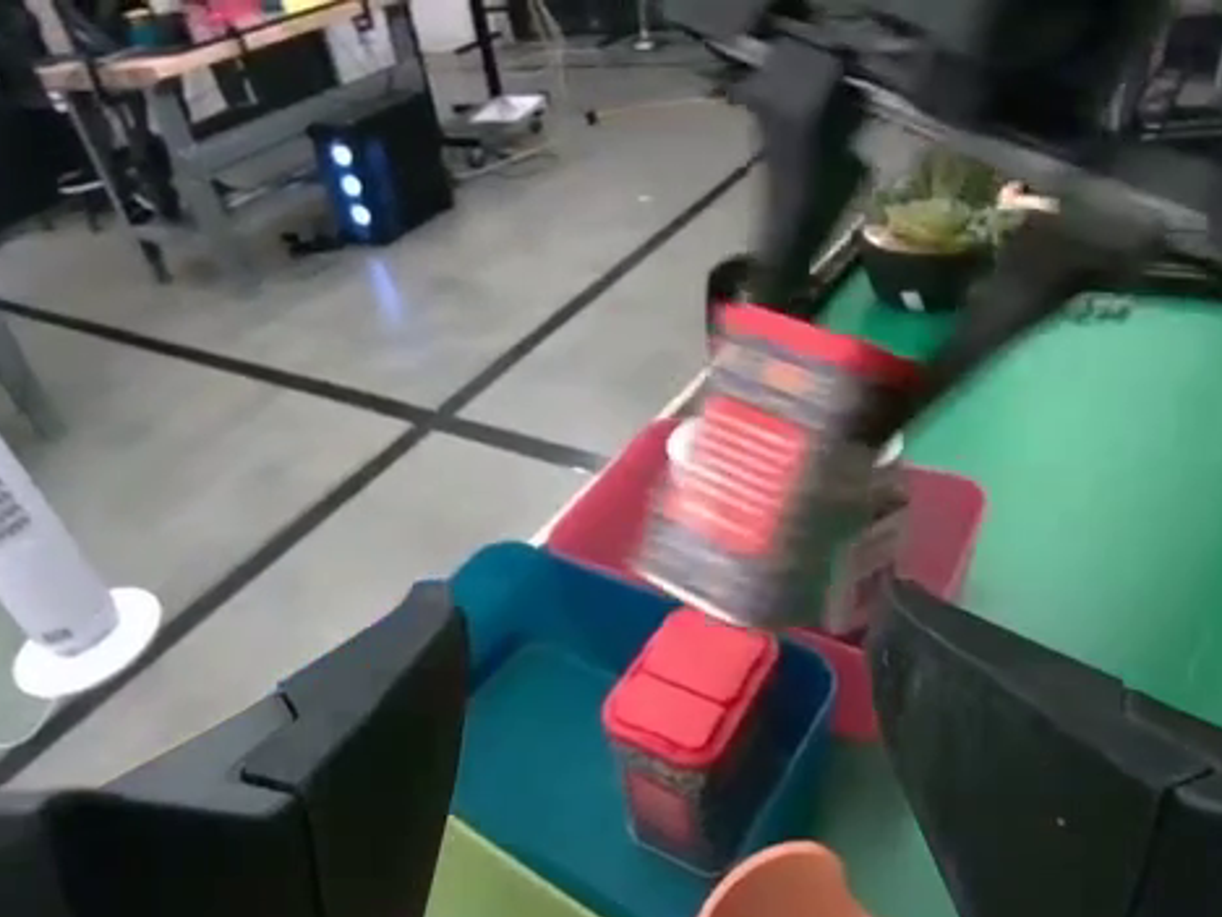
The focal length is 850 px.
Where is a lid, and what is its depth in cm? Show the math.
Position in the image: (680, 701)
Endpoints: (638, 659), (744, 715)
Apparent size = √((744 − 638)² + (715 − 659)²) = 120 px
Real size ≈ 4.7 cm
Distance = focal length × real size / apparent size = 850 × 4.7 / 120 = 33.3 cm
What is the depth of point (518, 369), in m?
2.58
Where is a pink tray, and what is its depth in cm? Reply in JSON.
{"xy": [599, 526], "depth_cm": 46.3}
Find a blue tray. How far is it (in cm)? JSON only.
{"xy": [565, 623], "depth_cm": 45.3}
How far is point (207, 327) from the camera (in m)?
3.29
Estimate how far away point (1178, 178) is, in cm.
19.0
